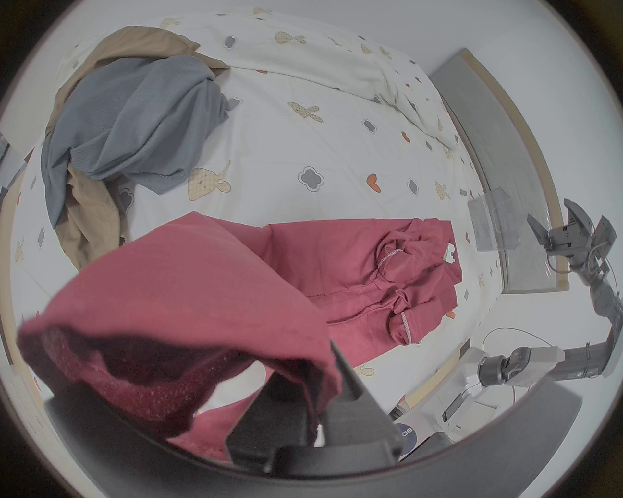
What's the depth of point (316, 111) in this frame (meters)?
That's 0.312 meters.
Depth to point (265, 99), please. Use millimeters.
I'd say 268 millimeters.
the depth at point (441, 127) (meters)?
Roughly 0.433 meters.
